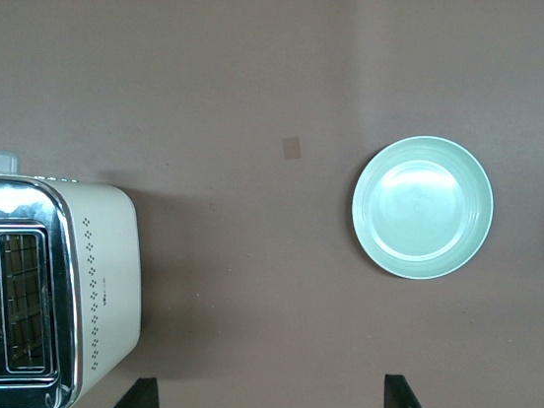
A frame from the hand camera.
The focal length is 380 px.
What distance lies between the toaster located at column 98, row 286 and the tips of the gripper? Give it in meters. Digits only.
0.323
